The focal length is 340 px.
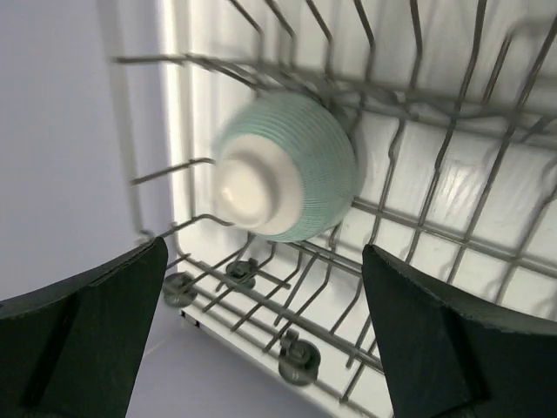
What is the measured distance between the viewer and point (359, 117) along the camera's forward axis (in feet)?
0.762

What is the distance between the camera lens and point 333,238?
0.908 ft

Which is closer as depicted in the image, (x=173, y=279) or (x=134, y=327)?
(x=134, y=327)

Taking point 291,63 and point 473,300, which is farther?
point 291,63

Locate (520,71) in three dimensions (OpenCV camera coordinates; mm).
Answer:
(127, -73, 176)

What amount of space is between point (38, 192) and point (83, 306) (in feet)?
0.775

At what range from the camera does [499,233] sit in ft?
0.689

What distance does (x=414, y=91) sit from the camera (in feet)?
0.678

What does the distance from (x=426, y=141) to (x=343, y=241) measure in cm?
10.2

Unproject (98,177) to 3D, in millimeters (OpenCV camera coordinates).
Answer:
(-164, -31, 312)

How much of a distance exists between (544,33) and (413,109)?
69mm

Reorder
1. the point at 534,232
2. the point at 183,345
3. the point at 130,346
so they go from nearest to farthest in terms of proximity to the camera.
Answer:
1. the point at 130,346
2. the point at 534,232
3. the point at 183,345

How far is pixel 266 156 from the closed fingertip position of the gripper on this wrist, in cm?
7.7

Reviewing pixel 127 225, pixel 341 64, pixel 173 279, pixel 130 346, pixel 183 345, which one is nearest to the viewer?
pixel 130 346

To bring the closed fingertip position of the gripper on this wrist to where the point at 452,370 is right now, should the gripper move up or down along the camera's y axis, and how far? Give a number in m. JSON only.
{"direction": "down", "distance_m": 0.017}

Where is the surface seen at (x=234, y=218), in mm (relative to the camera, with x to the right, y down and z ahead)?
(-29, 5, 228)

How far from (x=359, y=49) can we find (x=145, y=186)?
0.251 m

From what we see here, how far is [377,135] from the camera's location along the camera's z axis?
0.230 metres

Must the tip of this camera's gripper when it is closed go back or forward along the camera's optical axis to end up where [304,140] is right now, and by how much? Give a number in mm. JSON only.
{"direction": "forward", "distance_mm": 60}

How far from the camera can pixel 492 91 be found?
18.5 cm

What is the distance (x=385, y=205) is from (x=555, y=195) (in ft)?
0.319

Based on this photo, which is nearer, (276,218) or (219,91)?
(276,218)

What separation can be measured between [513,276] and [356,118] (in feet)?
0.470

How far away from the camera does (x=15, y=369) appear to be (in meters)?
0.065

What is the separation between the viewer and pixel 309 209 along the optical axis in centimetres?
21.9

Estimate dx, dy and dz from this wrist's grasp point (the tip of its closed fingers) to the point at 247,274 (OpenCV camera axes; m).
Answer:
(-0.020, 0.038, 0.152)

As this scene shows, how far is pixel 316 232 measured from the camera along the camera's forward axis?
0.788 ft
